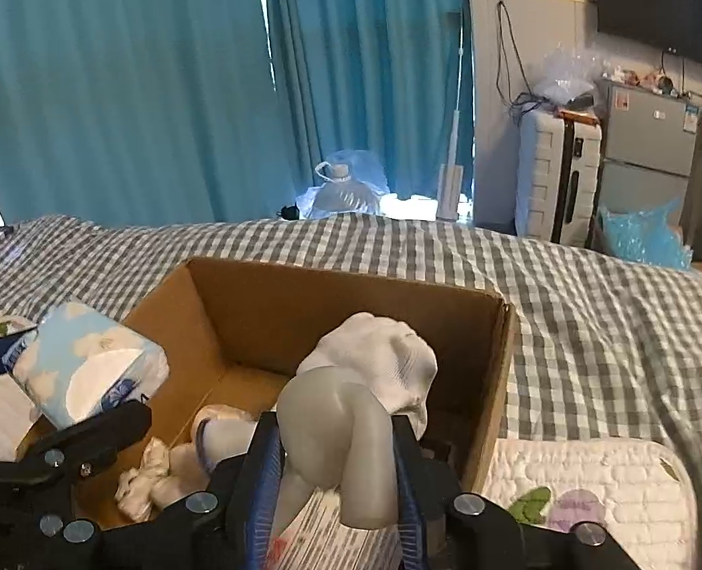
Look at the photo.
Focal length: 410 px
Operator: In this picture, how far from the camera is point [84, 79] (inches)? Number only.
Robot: 34.9
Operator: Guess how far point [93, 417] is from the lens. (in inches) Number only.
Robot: 4.6
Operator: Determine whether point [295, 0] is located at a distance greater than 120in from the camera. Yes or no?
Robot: no
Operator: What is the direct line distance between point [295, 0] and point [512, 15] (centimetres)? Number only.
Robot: 101.4
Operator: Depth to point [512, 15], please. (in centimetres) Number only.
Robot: 140.7
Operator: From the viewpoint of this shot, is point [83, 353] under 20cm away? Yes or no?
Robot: yes
